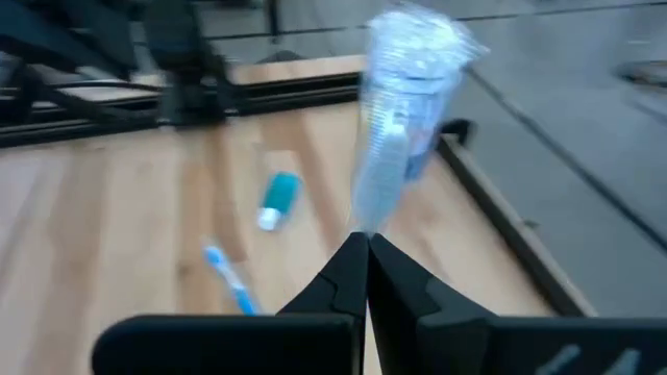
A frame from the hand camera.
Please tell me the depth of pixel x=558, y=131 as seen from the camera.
Approximately 2112 mm.

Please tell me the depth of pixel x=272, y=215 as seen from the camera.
Approximately 432 mm.

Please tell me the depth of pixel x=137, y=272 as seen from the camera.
Approximately 388 mm.

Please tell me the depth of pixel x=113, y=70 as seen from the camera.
Approximately 175 mm.

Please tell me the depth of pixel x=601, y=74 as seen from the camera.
Approximately 2635 mm.

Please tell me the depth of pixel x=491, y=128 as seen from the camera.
Approximately 2104 mm.

